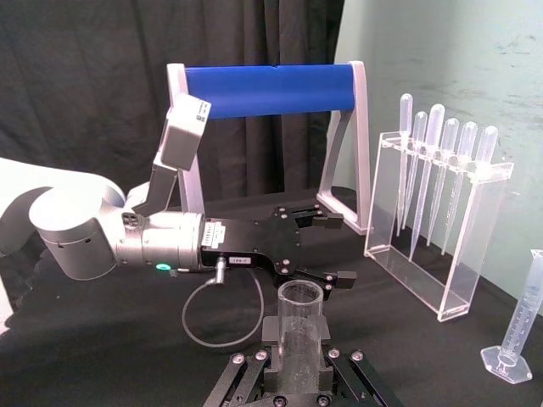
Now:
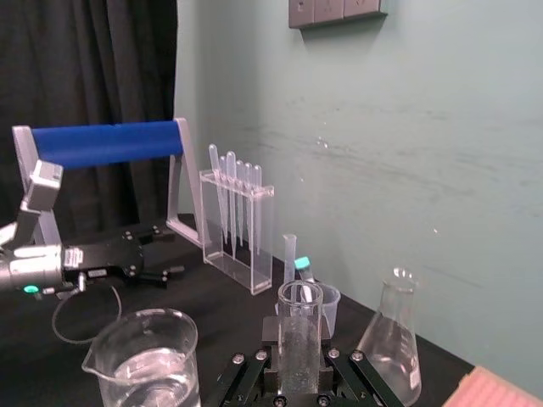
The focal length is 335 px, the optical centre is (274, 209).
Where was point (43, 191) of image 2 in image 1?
[181, 137]
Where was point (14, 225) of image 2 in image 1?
[148, 184]
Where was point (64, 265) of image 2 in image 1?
[201, 244]
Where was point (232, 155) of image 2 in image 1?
[441, 110]
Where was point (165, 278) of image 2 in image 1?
[329, 285]
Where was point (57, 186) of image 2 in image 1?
[199, 131]
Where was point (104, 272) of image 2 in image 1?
[248, 261]
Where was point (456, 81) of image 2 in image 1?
out of view
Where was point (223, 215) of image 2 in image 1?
[403, 197]
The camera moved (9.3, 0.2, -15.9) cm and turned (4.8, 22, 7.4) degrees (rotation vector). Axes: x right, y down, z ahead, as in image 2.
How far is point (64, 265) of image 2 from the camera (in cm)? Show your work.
In image 1: (201, 244)
Lens distortion: small
Without the rotation = (201, 244) rotated by (-4.8, -22, -7.4) degrees = (52, 302)
Parallax in y = 302 − 265 = 37 px
Pixels from centre = 302 − 209 = 93 px
Depth = (focal length × move down − pixels from centre × move ahead) / parallax = (335 × 0.2 − 93 × (-15.9)) / 37 = (67 − (-1478.7)) / 37 = 1545.7 / 37 = 41.8 cm
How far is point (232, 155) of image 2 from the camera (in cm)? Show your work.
In image 1: (441, 110)
Lens distortion: small
Without the rotation = (441, 110) rotated by (-4.8, -22, -7.4) degrees = (288, 138)
Parallax in x = 288 − 232 = 56 px
Pixels from centre = 288 − 274 = 14 px
Depth = (focal length × move right − pixels from centre × move ahead) / parallax = (335 × 9.3 − 14 × (-15.9)) / 56 = (3115.5 − (-222.6)) / 56 = 3338.1 / 56 = 59.6 cm
